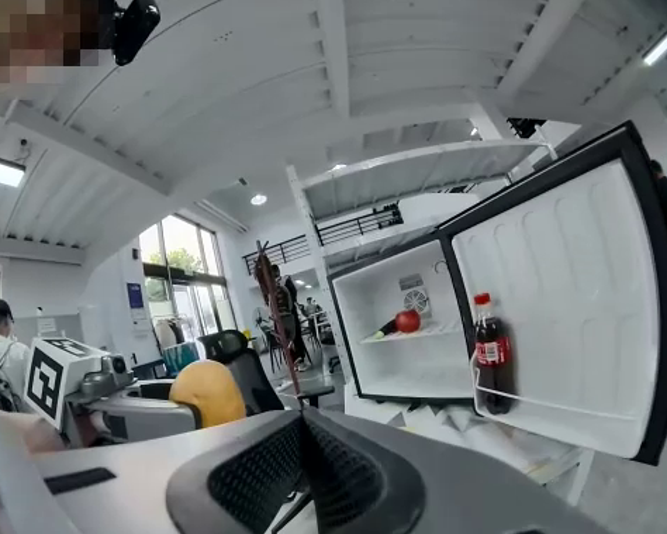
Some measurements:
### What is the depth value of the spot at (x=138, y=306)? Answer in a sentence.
I'd say 8.9 ft.

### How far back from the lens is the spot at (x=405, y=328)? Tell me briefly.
2.1 ft.

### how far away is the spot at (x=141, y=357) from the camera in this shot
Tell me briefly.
7.9 ft.

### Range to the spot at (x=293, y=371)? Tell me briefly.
4.2 ft, roughly.

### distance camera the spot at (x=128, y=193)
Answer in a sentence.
Its depth is about 5.6 ft.

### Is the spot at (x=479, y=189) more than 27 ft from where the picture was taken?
nope

